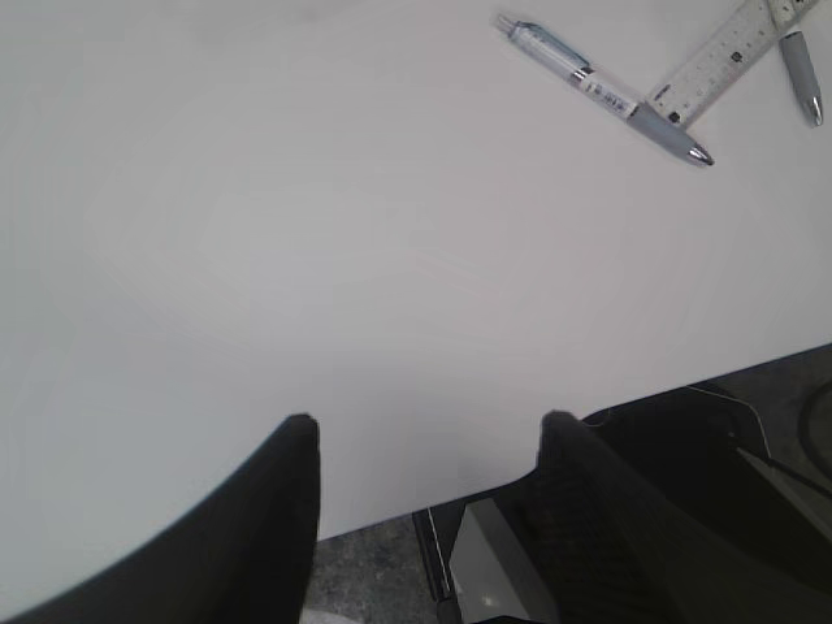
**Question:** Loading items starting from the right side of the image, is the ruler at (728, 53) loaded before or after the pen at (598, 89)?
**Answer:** before

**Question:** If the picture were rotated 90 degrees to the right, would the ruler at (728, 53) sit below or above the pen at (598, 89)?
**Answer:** below

